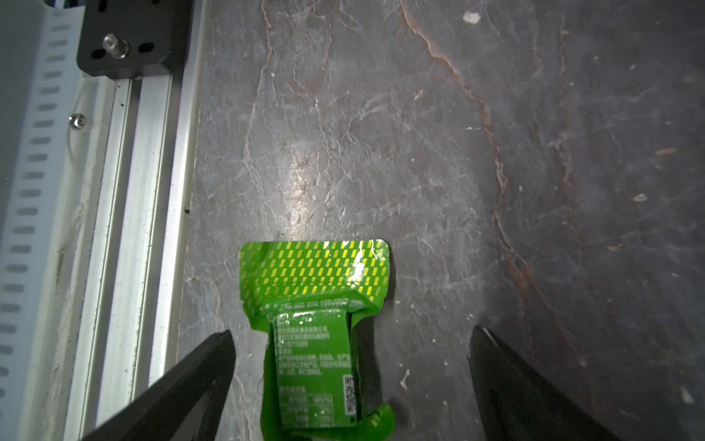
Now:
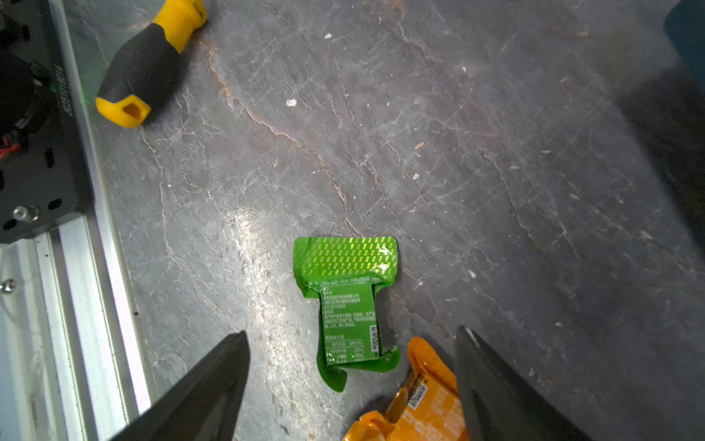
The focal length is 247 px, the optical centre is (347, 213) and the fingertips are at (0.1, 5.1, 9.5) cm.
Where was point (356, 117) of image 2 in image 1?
[569, 70]
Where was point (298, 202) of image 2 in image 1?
[431, 161]
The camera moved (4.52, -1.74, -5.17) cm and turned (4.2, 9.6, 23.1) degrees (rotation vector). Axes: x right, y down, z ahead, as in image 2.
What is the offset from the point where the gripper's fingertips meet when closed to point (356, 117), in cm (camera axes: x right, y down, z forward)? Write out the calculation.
Same point in image 1: (569, 70)
Lens distortion: small
Corrected for the turn = (569, 70) rotated by (-4.2, -9.6, -23.1) degrees = (440, 49)
Disparity in x = 440 - 356 = 84 px
Pixels from centre = 440 - 347 = 93 px
Depth = (focal length * move right - pixels from centre * move ahead) / disparity = (247 * 4.52 - 93 * (-5.17)) / 84 = (1116.44 - (-480.81)) / 84 = 1597.25 / 84 = 19.0 cm
Right of the camera ~ 0.7 cm
Down from the camera ~ -6.9 cm
From the fingertips = (right, down, depth) - fingertips = (0.7, -6.9, 19.0) - (0.1, 5.1, 9.5) = (0.6, -12.0, 9.5) cm
Would the fingertips close on that exact spot? no
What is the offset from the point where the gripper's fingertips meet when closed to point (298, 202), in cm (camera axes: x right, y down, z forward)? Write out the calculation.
Same point in image 1: (431, 161)
Lens distortion: small
Corrected for the turn = (431, 161) rotated by (-4.2, -9.6, -23.1) degrees = (365, 161)
Disparity in x = 365 - 298 = 67 px
Pixels from centre = 365 - 347 = 18 px
Depth = (focal length * move right - pixels from centre * move ahead) / disparity = (247 * 4.52 - 18 * (-5.17)) / 67 = (1116.44 - (-93.06)) / 67 = 1209.5 / 67 = 18.1 cm
Right of the camera = (x - centre x) * depth / focal length = (298 - 347) * 18.1 / 247 = -3.6 cm
Down from the camera = (y - centre y) * depth / focal length = (202 - 213) * 18.1 / 247 = -0.8 cm
From the fingertips = (right, down, depth) - fingertips = (-3.6, -0.8, 18.1) - (0.1, 5.1, 9.5) = (-3.7, -5.9, 8.6) cm
Would the fingertips close on that exact spot? no
